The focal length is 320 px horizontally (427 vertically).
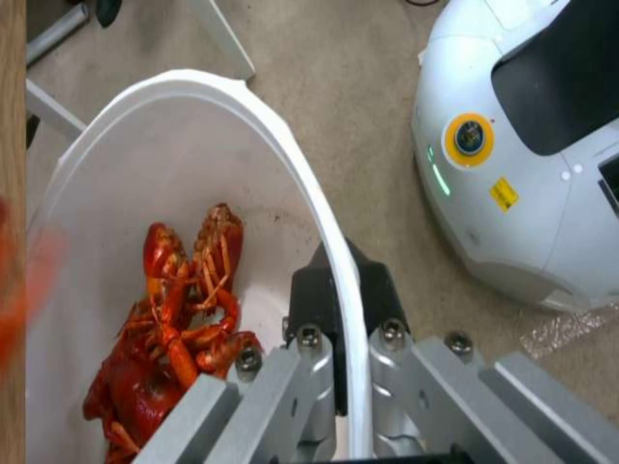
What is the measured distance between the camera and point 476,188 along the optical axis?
0.566 m

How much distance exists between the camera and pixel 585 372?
65.3cm

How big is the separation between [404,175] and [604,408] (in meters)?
0.553

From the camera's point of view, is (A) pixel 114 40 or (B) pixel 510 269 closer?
(B) pixel 510 269

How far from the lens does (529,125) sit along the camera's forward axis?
546mm

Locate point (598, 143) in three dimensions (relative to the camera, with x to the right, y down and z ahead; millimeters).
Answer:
(471, -112, 509)

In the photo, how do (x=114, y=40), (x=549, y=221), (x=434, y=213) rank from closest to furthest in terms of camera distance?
1. (x=549, y=221)
2. (x=434, y=213)
3. (x=114, y=40)

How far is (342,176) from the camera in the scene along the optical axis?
35.01 inches

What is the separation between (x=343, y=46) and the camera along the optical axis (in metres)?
0.971

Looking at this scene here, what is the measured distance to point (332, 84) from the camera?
95.7 cm

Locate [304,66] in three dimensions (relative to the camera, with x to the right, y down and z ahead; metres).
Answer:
(-0.020, -0.400, 0.997)

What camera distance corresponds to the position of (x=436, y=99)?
0.621 metres

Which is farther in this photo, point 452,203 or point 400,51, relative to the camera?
point 400,51

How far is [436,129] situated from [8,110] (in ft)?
2.021

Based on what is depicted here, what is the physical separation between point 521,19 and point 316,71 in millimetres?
550

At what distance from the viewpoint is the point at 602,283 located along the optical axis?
0.510 m

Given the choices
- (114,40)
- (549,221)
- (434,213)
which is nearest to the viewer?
(549,221)

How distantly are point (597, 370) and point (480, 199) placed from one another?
1.301ft

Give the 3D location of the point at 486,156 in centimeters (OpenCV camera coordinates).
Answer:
(31.4, -10.4, 55.8)

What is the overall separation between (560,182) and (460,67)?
23.4cm

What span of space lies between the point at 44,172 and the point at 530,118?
1.579 metres

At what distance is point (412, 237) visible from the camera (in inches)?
31.36
